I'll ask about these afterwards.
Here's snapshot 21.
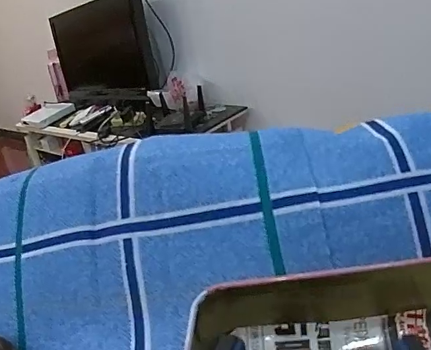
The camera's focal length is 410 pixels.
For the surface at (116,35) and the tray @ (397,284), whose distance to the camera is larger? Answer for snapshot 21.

The surface at (116,35) is more distant.

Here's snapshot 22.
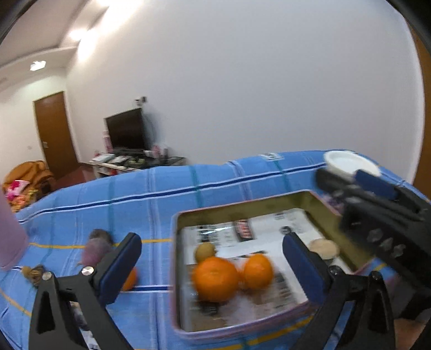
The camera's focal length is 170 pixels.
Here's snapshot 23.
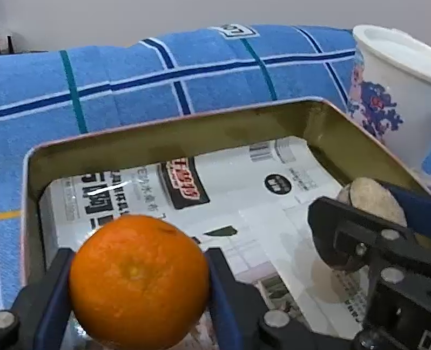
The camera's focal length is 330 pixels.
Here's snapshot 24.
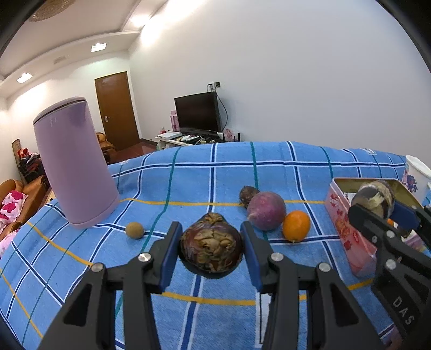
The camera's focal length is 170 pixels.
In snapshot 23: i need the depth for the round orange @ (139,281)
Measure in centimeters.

Approximately 8.7 cm.

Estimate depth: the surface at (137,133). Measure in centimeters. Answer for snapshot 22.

That's 158.4 cm.

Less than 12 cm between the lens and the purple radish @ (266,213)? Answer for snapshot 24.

no

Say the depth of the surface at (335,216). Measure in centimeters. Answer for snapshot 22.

Roughly 17.1 cm.

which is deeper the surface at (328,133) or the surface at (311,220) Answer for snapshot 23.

The surface at (328,133).

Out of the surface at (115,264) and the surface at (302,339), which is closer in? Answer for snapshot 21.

It's the surface at (302,339).

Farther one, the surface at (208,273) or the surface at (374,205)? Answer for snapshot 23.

That's the surface at (374,205).

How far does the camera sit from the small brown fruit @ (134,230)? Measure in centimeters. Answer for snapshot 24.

About 20.5 cm from the camera.

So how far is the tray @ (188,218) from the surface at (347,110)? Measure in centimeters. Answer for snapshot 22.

Best guess: 115.0 cm.

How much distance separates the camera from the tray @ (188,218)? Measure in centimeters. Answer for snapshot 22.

Close to 21.7 cm.

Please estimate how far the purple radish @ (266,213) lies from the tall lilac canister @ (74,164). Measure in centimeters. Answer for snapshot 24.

About 29.9 cm apart.

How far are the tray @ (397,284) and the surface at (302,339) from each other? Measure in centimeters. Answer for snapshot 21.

Around 4.7 cm, point to point.

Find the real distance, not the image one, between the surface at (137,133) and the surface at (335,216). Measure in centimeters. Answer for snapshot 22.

Around 176.8 cm, point to point.

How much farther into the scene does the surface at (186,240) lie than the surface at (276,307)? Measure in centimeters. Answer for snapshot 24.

Something like 5.2 cm.

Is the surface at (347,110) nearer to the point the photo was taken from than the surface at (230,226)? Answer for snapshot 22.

no

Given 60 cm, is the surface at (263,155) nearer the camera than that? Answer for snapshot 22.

yes

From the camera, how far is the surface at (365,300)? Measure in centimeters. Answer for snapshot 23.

15.8 cm.

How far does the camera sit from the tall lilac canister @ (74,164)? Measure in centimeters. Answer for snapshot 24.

Around 20.3 cm.

